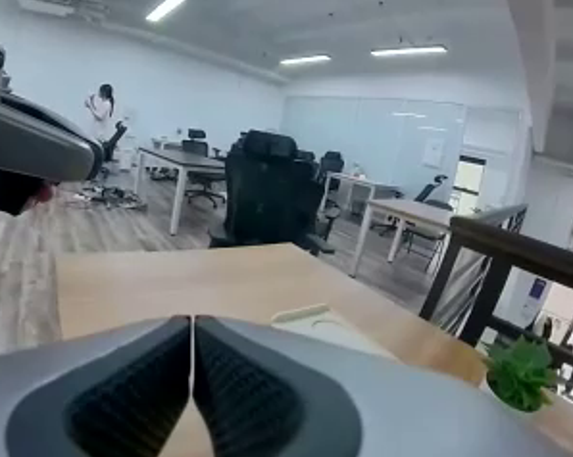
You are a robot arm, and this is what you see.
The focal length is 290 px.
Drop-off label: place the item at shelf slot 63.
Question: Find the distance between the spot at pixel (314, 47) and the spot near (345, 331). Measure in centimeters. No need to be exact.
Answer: Around 653 centimetres.

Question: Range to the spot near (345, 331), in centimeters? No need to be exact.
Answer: I'd estimate 55 centimetres.

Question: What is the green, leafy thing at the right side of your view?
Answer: It is a small potted plant.

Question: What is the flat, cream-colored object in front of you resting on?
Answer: The wooden table

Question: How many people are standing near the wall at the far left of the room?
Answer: One person

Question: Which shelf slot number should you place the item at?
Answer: You should place the item at shelf slot 63.

